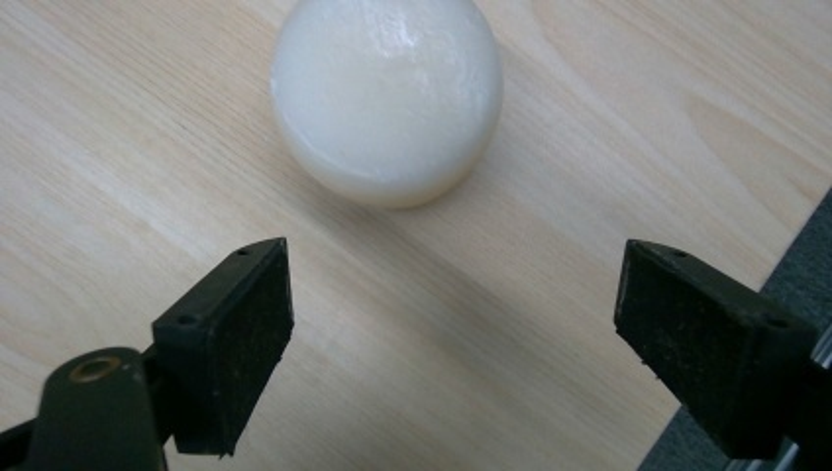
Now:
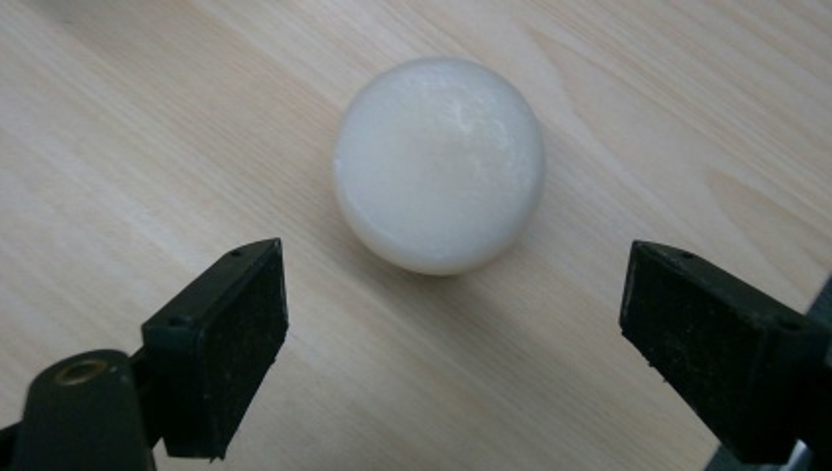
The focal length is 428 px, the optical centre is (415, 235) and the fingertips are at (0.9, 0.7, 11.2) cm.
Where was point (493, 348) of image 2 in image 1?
[465, 295]
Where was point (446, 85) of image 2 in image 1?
out of view
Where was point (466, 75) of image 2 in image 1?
out of view
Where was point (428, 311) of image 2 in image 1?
[388, 251]
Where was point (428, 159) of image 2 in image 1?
[369, 75]
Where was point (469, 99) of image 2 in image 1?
[416, 8]
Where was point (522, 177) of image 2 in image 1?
[474, 93]
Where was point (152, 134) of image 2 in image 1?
[88, 69]
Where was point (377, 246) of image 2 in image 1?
[319, 172]
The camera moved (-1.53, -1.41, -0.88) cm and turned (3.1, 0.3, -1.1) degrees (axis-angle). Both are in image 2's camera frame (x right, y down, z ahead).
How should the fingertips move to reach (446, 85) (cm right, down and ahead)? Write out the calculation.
Same point in image 1: out of view, so can't triangulate
Estimated depth ≈ 12.4 cm
Right of the camera = (x − centre x) × depth ÷ focal length = (446 − 415) × 12.4 ÷ 428 = 0.9 cm
Down from the camera = (y − centre y) × depth ÷ focal length = (85 − 235) × 12.4 ÷ 428 = -4.3 cm
From the fingertips = (right, down, depth) − fingertips = (0.9, -4.3, 12.4) − (0.9, 0.7, 11.2) = (0.0, -5.0, 1.2) cm
If I closed now, would that point be between the fingertips? no
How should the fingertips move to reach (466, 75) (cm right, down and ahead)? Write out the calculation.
Same point in image 1: out of view, so can't triangulate
Estimated depth ≈ 12.5 cm
Right of the camera = (x − centre x) × depth ÷ focal length = (466 − 415) × 12.5 ÷ 428 = 1.5 cm
Down from the camera = (y − centre y) × depth ÷ focal length = (75 − 235) × 12.5 ÷ 428 = -4.7 cm
From the fingertips = (right, down, depth) − fingertips = (1.5, -4.7, 12.5) − (0.9, 0.7, 11.2) = (0.6, -5.4, 1.3) cm
If I closed now, would that point be between the fingertips? no
